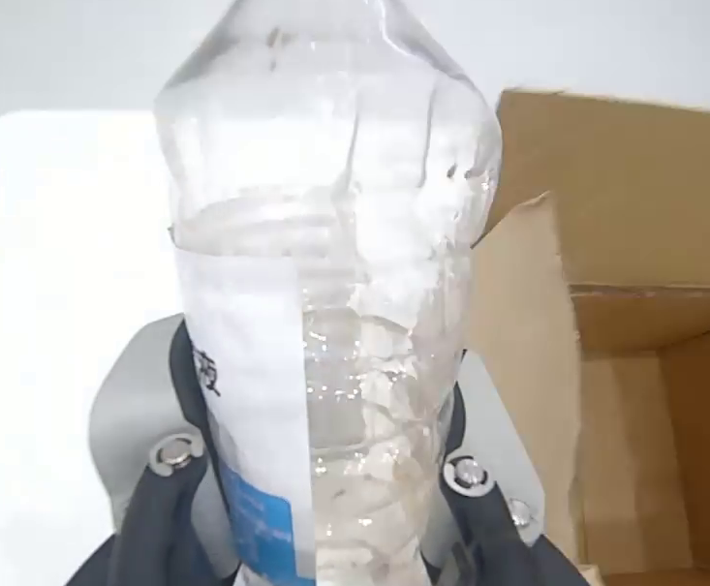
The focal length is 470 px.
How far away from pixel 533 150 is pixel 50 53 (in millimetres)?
1397

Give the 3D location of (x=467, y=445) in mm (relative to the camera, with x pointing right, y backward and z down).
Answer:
(24, -97, 33)

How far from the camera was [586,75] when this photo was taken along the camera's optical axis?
5.035 ft

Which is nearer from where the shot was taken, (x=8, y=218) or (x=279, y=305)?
(x=279, y=305)

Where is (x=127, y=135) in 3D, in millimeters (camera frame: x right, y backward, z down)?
(-244, -502, -170)

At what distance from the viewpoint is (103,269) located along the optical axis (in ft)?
1.461

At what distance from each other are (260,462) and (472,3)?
1.781 meters

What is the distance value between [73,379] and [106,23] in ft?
4.113

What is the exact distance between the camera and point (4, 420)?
14.95 inches

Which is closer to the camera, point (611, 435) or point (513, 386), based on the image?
point (513, 386)

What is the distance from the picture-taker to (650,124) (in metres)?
0.266

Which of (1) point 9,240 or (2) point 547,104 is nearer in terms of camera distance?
(2) point 547,104

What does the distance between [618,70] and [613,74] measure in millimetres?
28

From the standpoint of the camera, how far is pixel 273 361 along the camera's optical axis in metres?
0.077

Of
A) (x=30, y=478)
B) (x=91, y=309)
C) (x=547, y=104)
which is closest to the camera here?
(x=547, y=104)

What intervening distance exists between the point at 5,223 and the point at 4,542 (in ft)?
1.002

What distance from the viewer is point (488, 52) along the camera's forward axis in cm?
149.1

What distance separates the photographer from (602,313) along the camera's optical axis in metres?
0.381

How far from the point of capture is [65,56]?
120.8cm

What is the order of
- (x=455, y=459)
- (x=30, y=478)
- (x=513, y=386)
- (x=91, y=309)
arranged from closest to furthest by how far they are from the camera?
(x=455, y=459) → (x=513, y=386) → (x=30, y=478) → (x=91, y=309)

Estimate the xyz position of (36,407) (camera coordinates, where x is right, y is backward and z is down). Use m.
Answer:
(-0.291, -0.389, 0.102)

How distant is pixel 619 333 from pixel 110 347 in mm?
480

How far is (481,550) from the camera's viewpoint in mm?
72
